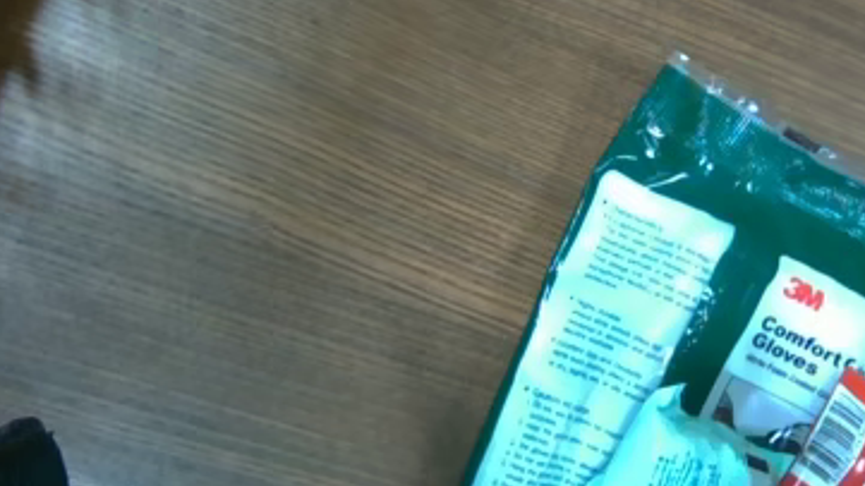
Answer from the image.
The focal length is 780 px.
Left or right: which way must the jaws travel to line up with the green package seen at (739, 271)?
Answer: Right
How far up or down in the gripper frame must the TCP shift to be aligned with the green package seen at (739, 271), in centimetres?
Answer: Down: 7 cm
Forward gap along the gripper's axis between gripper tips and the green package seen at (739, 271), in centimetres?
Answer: 16 cm
